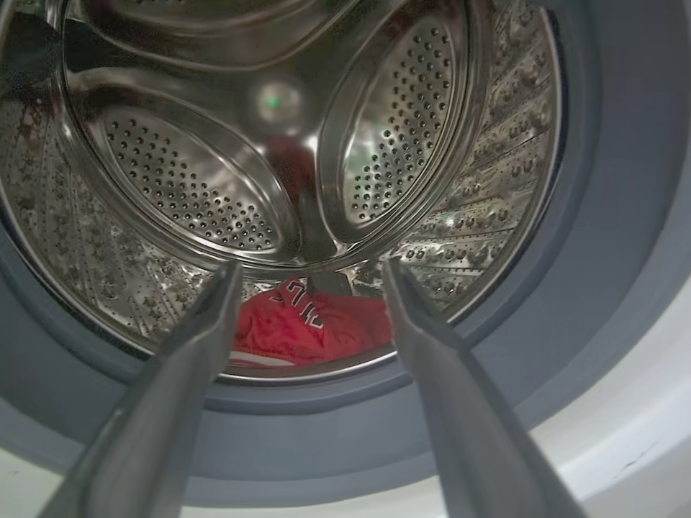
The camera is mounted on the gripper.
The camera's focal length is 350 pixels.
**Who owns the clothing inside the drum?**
Can't tell from the photo.

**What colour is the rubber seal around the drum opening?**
Grey.

**i need the depth for the red jersey @ 306,326
Round it. Don't use digits.**
Fourteen inches

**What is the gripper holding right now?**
Nothing, its fingers are open.

